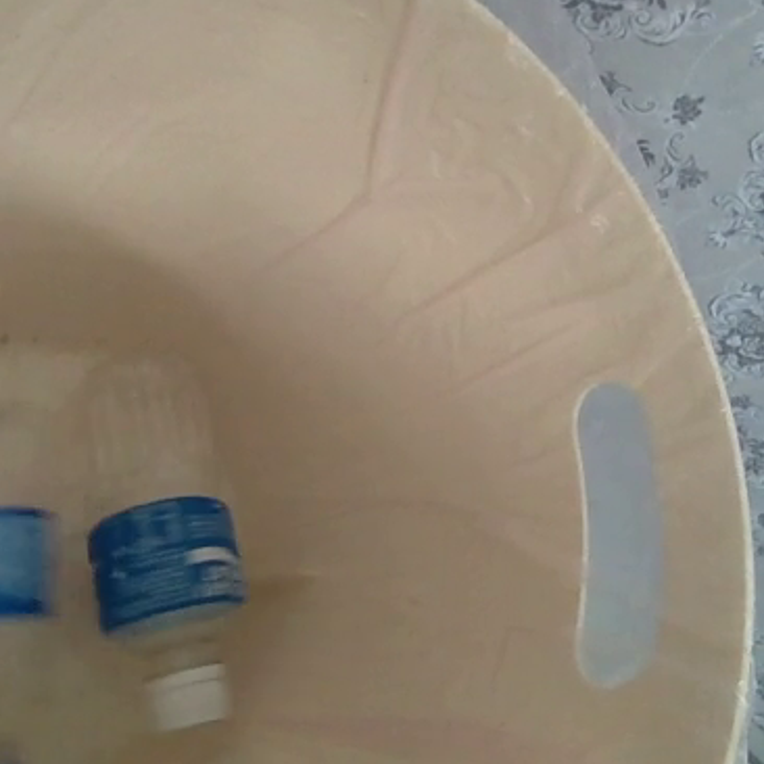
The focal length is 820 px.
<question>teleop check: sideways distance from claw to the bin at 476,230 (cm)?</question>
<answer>right 3.5 cm</answer>
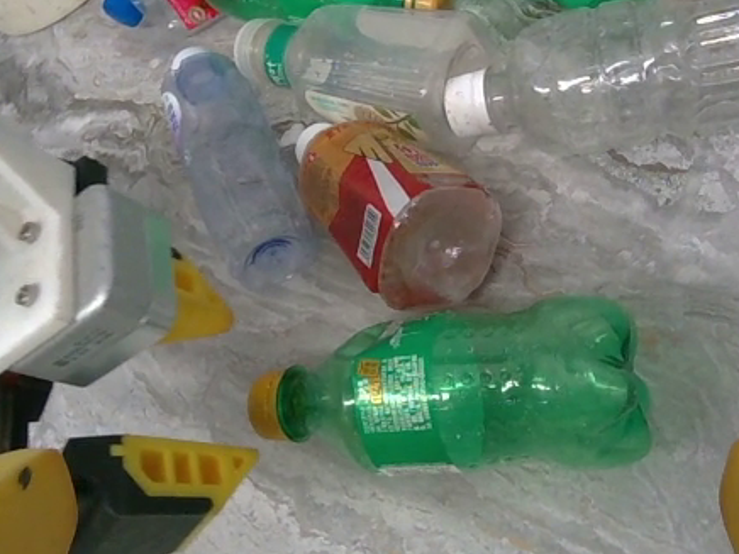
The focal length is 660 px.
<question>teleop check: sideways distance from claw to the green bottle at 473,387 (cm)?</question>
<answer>right 2.8 cm</answer>
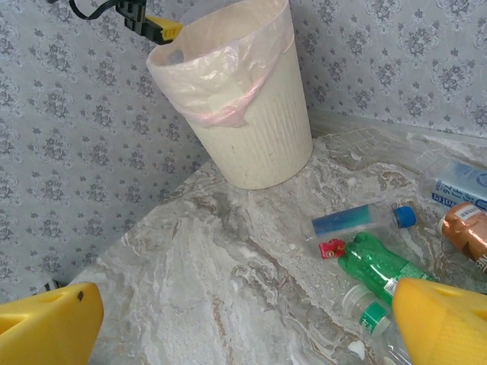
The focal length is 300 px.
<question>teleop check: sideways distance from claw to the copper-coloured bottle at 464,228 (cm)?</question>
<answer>right 27.3 cm</answer>
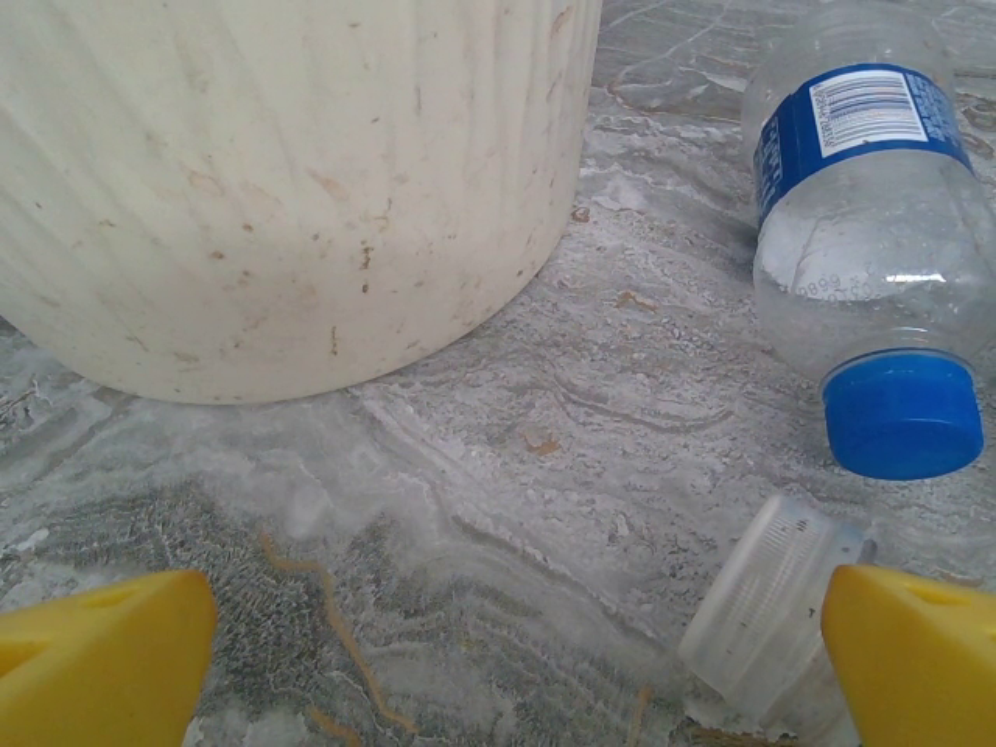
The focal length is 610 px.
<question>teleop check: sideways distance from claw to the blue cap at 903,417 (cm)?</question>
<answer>right 8.6 cm</answer>
